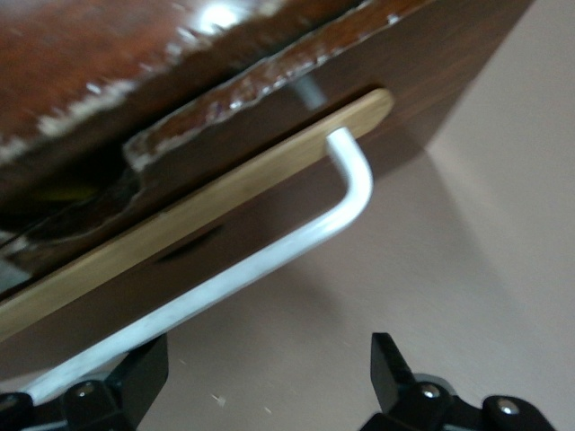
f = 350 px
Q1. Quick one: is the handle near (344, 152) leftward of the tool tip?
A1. Nope.

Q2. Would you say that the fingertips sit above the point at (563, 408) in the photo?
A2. Yep.

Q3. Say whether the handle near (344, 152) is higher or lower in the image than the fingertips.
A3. Higher.

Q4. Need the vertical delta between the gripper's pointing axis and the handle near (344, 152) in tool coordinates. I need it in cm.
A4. up: 8.9

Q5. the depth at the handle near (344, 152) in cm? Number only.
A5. 12.2

